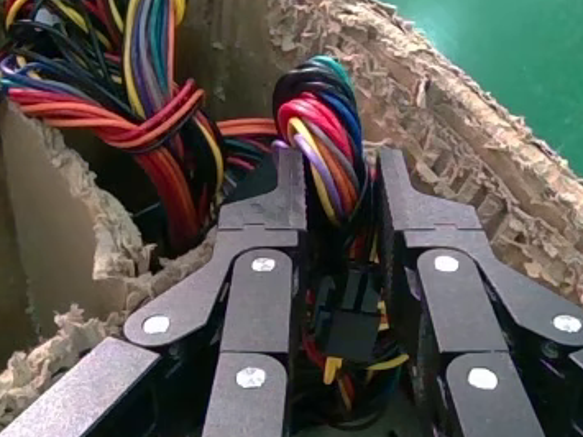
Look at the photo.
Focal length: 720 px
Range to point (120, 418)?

Depth: 0.087 m.

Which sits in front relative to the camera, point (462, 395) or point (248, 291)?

Point (462, 395).

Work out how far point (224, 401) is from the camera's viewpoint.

Depth: 0.086 m.

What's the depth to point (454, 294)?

Depth: 0.104 m.

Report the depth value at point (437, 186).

0.193 m from the camera.

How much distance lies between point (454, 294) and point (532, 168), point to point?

Around 0.078 m.

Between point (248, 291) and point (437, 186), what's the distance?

Roughly 0.100 m in a straight line.

